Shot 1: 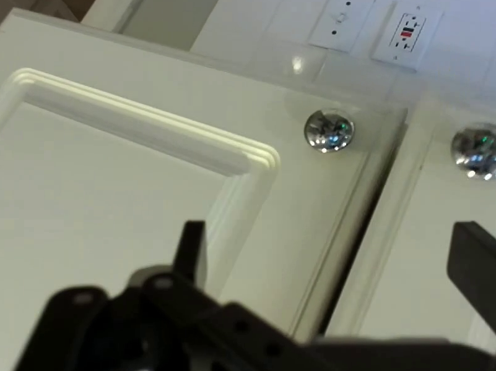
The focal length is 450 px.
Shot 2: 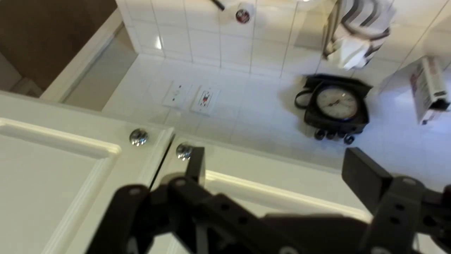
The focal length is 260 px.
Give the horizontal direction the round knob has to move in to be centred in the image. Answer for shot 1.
Left.

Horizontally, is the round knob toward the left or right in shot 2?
Left.

